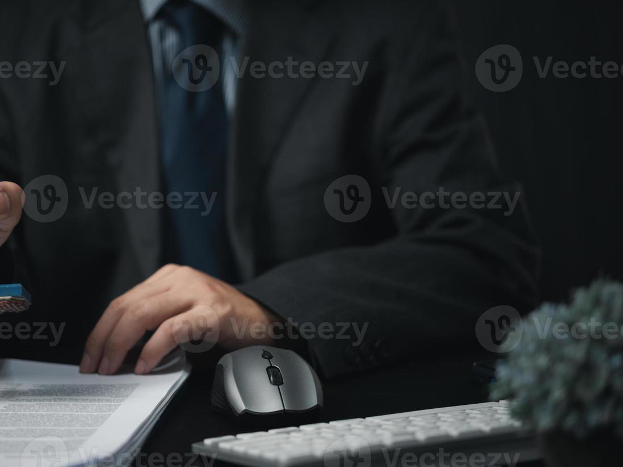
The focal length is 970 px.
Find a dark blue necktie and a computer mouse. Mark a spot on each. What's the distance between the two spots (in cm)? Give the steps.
Dark blue necktie: pixel (195, 144), depth ≈ 108.3 cm
Computer mouse: pixel (265, 383), depth ≈ 67.5 cm
Offset across the image ≈ 20.8 cm
Depth offset = 108.3 − 67.5 = 40.8 cm
Total distance = √(offset across the image² + depth offset²) = √(20.8² + 40.8²) = 45.8 cm
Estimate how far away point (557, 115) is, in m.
1.53
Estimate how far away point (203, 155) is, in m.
1.08
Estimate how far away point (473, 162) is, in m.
1.03
